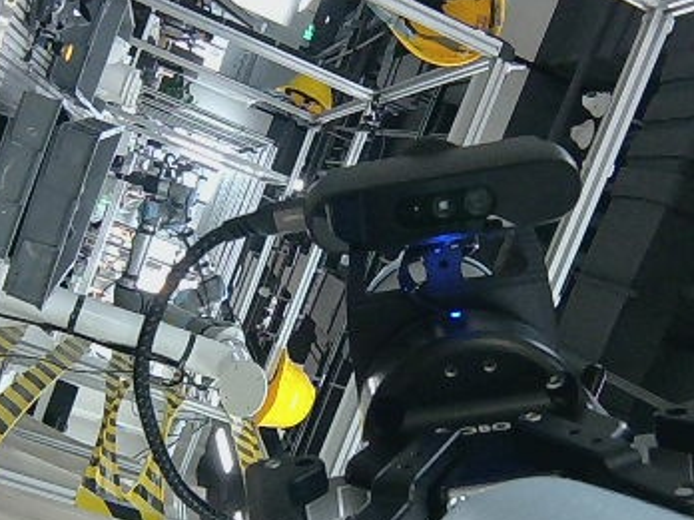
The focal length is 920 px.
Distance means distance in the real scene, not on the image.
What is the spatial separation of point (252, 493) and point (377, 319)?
3.23 inches

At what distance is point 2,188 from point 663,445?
1801mm

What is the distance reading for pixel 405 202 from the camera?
0.949 feet

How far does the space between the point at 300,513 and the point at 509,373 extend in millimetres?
80

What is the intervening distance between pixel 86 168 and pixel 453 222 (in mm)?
1760

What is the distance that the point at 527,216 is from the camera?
29.4cm

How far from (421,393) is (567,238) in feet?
3.661

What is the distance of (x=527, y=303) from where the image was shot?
29.8cm

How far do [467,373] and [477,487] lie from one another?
0.045m

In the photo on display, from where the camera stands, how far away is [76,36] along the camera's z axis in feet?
7.362

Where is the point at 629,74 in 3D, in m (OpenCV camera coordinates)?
(0.411, -0.268, 1.385)

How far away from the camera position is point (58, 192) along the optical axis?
1936 mm

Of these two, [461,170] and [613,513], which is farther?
[461,170]

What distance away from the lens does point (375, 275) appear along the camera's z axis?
0.310 meters

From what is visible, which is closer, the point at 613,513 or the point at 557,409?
the point at 613,513

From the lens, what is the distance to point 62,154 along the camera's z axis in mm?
1938

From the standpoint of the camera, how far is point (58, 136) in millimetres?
1937

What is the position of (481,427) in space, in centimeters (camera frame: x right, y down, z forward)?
(3.9, 4.9, 26.8)

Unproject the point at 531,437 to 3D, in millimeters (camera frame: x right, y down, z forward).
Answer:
(50, 49, 251)

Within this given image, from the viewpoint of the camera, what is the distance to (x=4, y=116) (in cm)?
191.7
